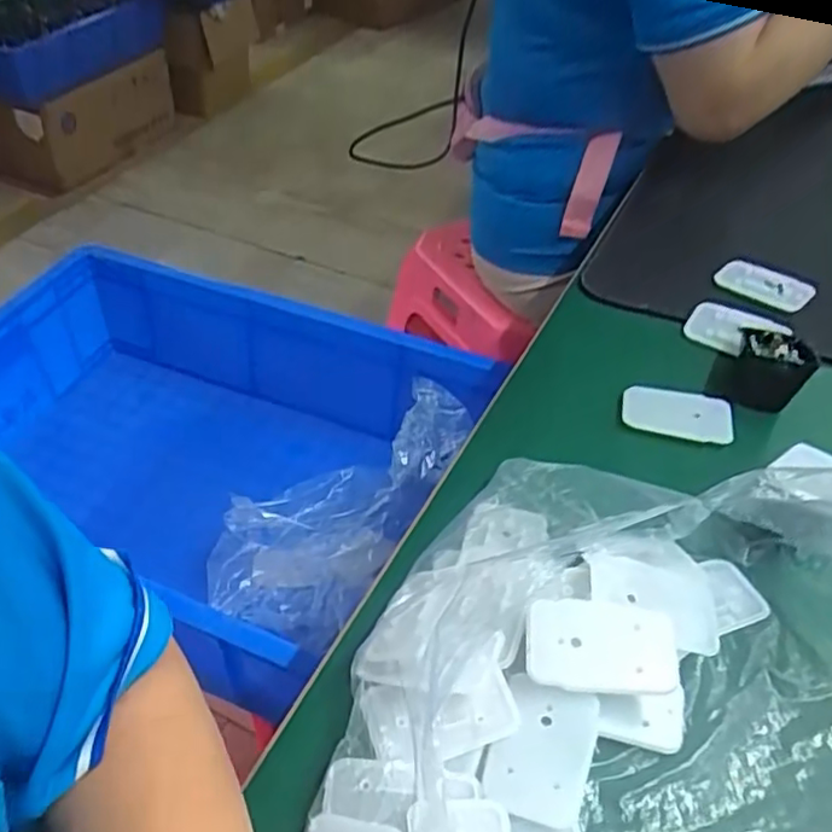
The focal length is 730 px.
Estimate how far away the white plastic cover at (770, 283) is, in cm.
60.0
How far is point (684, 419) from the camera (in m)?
0.492
